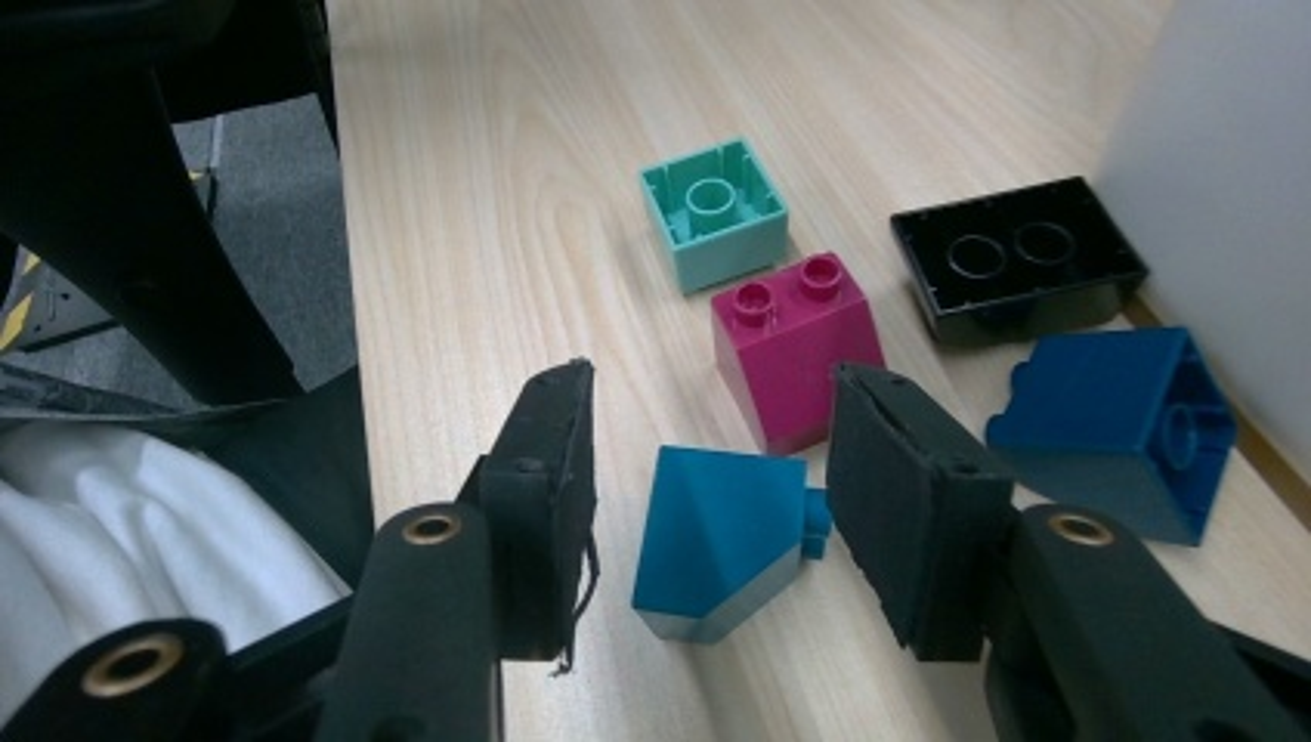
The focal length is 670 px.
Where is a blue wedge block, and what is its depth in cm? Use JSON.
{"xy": [715, 542], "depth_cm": 12.2}
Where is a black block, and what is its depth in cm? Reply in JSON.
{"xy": [1021, 255], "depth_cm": 15.6}
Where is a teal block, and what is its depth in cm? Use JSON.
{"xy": [715, 211], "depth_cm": 17.5}
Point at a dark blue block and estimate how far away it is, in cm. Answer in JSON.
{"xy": [1120, 428], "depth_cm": 12.6}
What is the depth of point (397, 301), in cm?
20.4
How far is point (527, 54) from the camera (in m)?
0.26
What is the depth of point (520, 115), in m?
0.24
